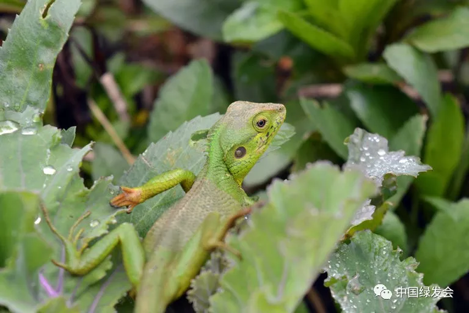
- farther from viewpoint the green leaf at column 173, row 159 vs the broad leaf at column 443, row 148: broad leaf
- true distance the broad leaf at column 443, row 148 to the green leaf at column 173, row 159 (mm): 164
